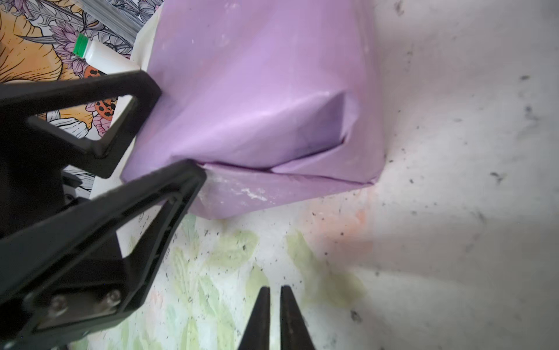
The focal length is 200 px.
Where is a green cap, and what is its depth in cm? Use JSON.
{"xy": [82, 40], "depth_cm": 38.7}
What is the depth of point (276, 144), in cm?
6.5
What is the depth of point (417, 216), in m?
0.092
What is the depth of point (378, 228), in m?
0.101
